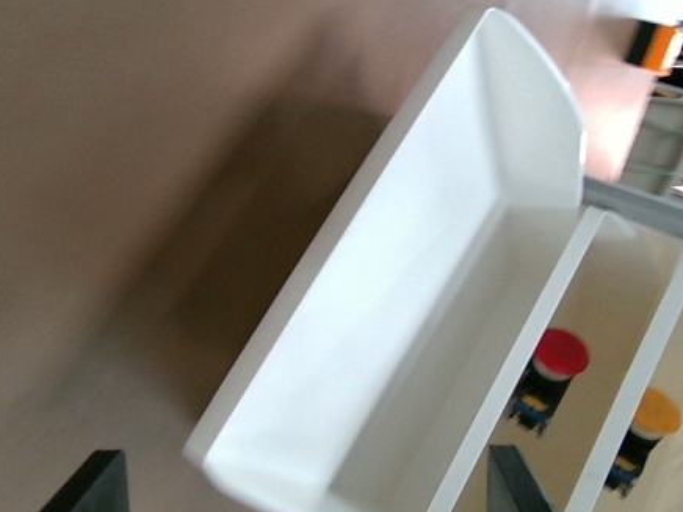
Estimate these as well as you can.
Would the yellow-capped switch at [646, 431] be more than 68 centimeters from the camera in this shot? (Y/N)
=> N
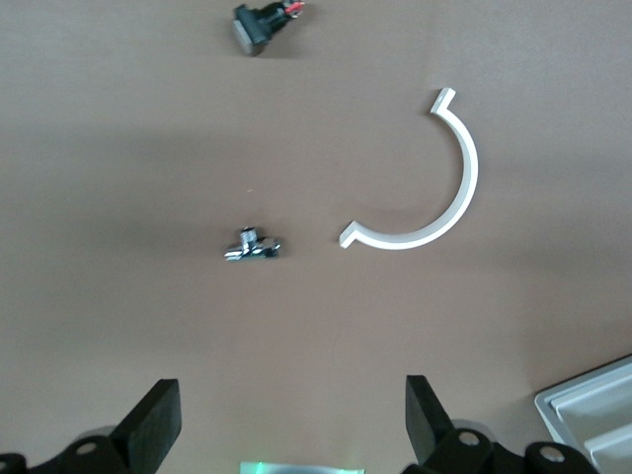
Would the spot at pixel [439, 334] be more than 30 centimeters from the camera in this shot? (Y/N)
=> Y
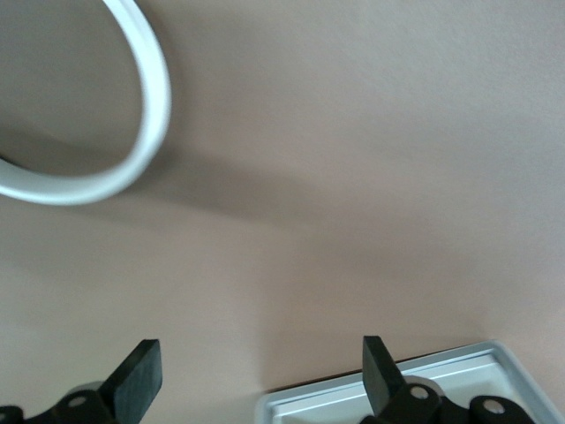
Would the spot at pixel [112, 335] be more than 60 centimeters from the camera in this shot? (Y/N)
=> N
